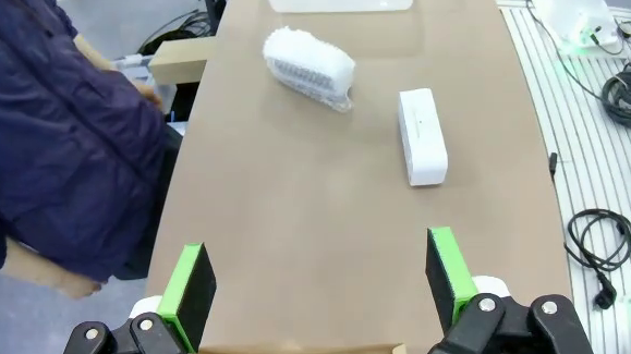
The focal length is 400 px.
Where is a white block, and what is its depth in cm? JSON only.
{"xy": [421, 131], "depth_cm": 52.3}
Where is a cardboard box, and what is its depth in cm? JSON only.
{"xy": [178, 62], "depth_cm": 173.8}
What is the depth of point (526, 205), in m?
0.516
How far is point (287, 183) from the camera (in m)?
0.582
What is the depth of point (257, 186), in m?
0.584
